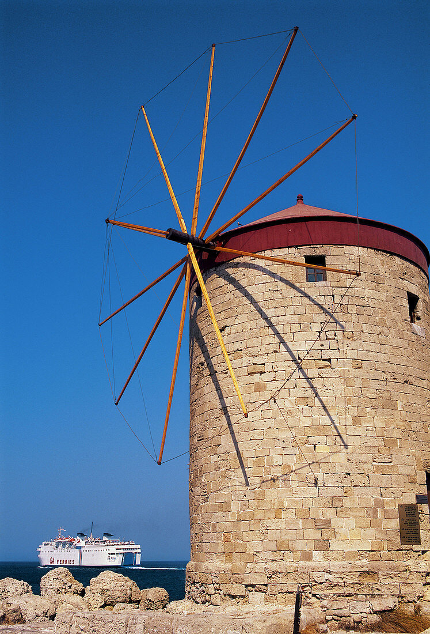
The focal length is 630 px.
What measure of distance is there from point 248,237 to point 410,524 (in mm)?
6064

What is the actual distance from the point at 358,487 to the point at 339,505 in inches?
17.5

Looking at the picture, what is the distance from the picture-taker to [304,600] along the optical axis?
402 inches

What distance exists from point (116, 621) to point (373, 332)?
654 centimetres

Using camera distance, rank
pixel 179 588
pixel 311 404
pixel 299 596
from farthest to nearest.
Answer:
pixel 179 588 → pixel 311 404 → pixel 299 596

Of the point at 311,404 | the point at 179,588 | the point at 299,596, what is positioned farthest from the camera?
the point at 179,588

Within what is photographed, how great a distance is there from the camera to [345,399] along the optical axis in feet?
36.2

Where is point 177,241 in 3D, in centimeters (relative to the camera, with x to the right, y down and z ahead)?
(-77, -155, 1291)

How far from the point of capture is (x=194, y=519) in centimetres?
1261

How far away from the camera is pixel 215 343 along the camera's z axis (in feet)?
41.8

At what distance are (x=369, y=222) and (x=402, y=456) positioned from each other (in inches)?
175

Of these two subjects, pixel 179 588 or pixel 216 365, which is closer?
pixel 216 365

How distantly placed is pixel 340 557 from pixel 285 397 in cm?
277

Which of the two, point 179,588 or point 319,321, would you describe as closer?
point 319,321

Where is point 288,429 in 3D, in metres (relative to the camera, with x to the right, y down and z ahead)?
(1.29, 1.96, 11.01)

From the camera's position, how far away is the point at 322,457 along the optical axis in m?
10.8

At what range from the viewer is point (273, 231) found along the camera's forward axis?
12320 mm

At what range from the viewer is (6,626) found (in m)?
11.5

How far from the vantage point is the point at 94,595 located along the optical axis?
13.3 meters

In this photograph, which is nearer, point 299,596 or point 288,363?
point 299,596

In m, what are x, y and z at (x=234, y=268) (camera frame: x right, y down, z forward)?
(0.39, -0.96, 12.64)

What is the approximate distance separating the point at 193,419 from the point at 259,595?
3847 mm

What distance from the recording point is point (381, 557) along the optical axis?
408 inches
